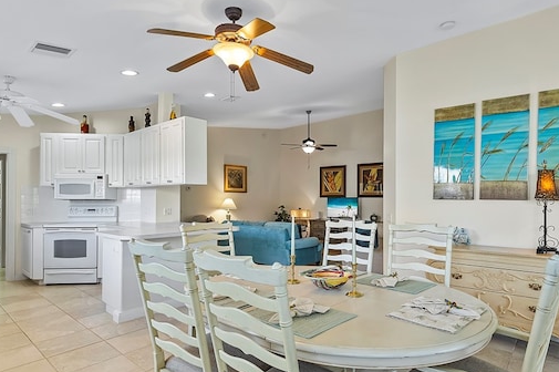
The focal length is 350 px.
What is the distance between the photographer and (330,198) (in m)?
7.59

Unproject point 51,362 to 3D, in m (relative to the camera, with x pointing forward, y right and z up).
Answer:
(2.90, -1.80, -1.40)

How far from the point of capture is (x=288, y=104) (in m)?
6.14

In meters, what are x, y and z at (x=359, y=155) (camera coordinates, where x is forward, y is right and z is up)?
(7.18, 1.65, 0.62)

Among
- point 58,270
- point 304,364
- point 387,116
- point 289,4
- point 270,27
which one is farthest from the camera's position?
point 58,270

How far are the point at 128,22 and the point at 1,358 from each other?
9.68ft

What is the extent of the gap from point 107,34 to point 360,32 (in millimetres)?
2283

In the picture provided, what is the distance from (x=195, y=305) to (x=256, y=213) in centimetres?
699

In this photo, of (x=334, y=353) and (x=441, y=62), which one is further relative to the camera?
(x=441, y=62)

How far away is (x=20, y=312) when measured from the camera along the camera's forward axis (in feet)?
13.7

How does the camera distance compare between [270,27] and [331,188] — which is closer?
[270,27]

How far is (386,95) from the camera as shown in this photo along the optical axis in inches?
160

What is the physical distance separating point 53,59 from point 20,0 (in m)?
1.21

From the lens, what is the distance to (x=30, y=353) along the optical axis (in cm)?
308

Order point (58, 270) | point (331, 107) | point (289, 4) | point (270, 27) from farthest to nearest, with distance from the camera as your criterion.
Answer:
point (331, 107) → point (58, 270) → point (289, 4) → point (270, 27)

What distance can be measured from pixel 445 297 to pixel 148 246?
1544 millimetres

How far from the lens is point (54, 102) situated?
554 cm

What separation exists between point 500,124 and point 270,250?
10.5 feet

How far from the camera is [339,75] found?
4.52 m

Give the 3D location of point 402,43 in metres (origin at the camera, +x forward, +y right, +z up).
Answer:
(3.50, 1.24, 1.43)

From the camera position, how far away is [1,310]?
4295 mm

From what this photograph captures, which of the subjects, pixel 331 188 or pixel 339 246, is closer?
pixel 339 246

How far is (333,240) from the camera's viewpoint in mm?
6539
